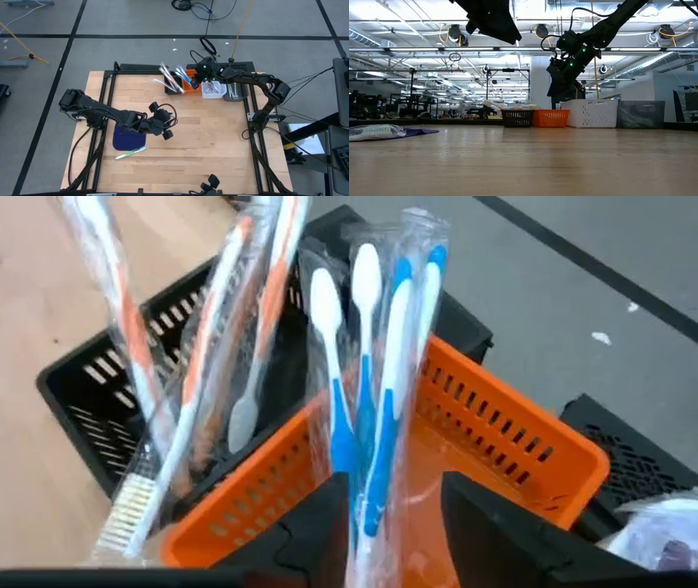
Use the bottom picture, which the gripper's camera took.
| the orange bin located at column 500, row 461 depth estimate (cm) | 21.0 |
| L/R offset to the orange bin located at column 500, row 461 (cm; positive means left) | -6.6 |
